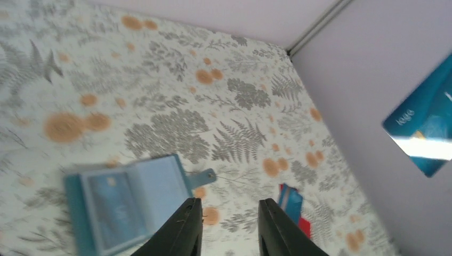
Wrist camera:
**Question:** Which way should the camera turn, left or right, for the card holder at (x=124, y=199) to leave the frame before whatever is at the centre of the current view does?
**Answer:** Right

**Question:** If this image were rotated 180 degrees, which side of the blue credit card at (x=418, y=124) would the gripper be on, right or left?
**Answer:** Right

